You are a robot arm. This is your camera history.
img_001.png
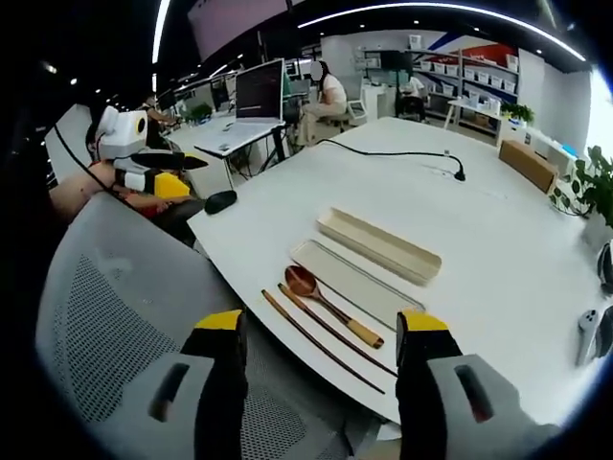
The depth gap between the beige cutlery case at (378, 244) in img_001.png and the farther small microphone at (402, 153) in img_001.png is 9 inches.
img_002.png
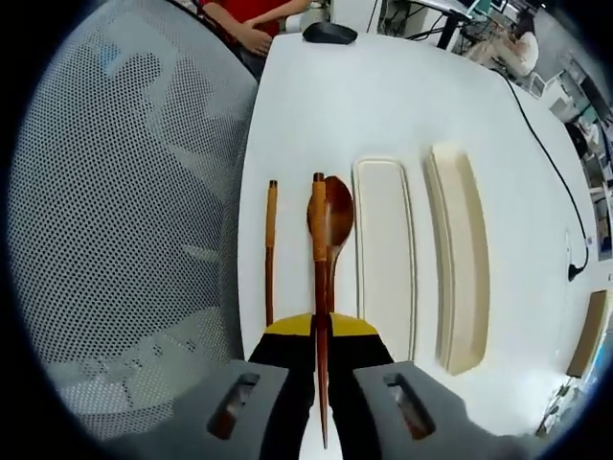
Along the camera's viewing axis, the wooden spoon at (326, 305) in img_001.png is 11 inches out.
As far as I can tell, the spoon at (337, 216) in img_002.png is 7 inches from the camera.
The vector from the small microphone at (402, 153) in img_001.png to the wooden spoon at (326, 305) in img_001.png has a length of 21 inches.
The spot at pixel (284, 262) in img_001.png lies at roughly 14 inches from the camera.
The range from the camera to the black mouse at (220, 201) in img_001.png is 20 inches.
